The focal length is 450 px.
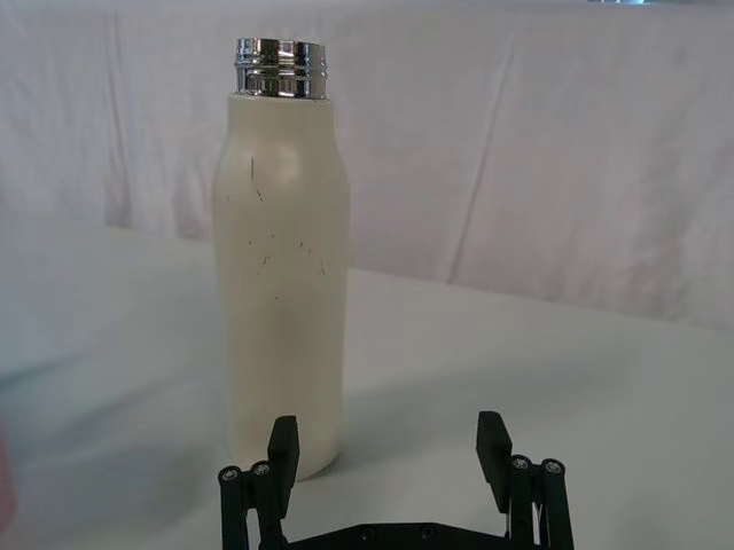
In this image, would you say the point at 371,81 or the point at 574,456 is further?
the point at 371,81

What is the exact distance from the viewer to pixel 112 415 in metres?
0.30

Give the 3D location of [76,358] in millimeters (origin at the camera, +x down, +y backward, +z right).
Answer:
(60, -354, -234)

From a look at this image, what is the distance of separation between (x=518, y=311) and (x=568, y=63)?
267mm

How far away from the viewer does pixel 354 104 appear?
1.798 feet

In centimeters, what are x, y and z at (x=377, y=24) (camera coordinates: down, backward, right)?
(-29.5, -51.3, 0.7)

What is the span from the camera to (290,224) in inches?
7.75

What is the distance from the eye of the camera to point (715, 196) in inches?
18.89

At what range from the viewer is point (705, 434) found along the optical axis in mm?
315

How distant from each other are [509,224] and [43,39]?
0.70m

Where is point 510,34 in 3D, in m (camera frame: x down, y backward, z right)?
(-0.263, -0.475, 0.148)

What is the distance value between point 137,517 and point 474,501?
0.18 m

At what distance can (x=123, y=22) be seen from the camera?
1.983ft

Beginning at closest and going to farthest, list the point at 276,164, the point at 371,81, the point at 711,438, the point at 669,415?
the point at 276,164, the point at 711,438, the point at 669,415, the point at 371,81

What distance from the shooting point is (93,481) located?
248mm

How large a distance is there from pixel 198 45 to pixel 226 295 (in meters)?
0.51

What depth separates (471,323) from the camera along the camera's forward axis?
450 mm

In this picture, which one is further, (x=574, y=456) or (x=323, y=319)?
(x=574, y=456)

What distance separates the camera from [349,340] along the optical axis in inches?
16.08

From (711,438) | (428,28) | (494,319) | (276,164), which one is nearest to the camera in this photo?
(276,164)

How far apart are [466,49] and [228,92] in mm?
312

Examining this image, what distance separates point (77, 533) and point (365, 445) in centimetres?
15.7
